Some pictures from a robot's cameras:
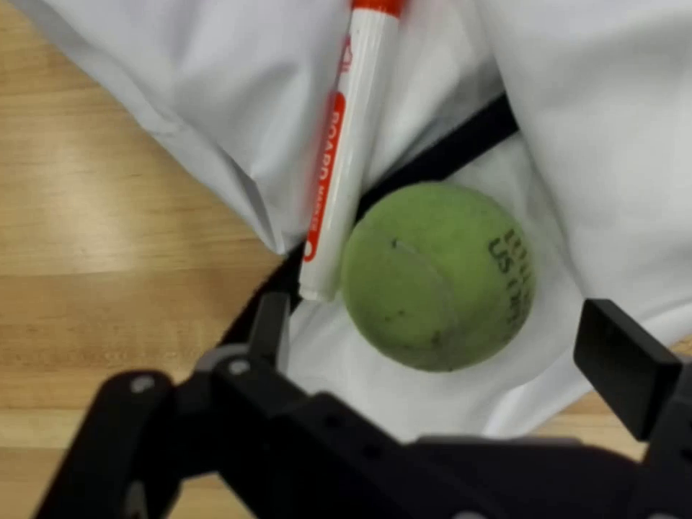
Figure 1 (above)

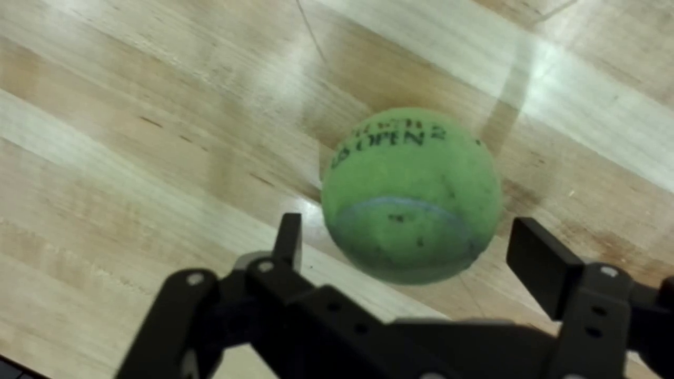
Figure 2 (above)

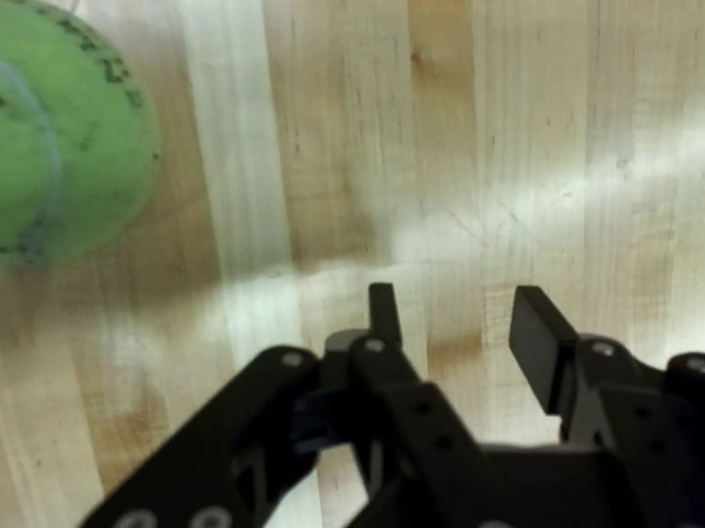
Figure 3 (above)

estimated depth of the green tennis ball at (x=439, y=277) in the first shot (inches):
6
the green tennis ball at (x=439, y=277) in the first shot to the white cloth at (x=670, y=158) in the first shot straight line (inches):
3
